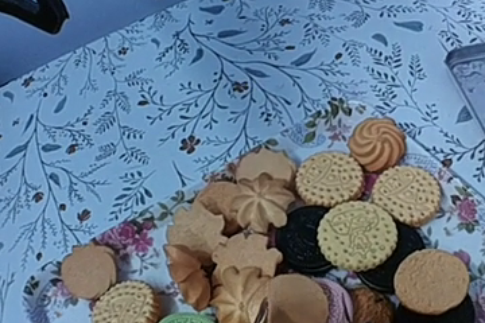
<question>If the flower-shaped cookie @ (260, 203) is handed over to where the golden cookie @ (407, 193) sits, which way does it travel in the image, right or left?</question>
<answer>right</answer>
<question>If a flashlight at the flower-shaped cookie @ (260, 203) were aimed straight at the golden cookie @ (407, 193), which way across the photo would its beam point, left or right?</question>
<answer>right</answer>
